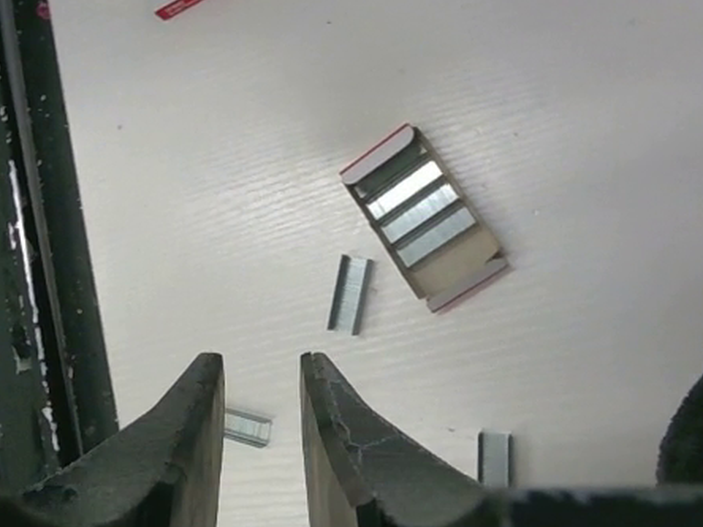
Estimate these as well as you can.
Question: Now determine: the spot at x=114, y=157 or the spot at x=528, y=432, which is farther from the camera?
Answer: the spot at x=114, y=157

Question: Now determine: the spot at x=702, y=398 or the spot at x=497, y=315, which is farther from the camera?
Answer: the spot at x=497, y=315

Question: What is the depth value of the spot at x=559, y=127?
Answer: 30.2 cm

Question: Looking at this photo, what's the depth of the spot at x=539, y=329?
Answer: 29.9 cm

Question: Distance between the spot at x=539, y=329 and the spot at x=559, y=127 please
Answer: 8.6 cm

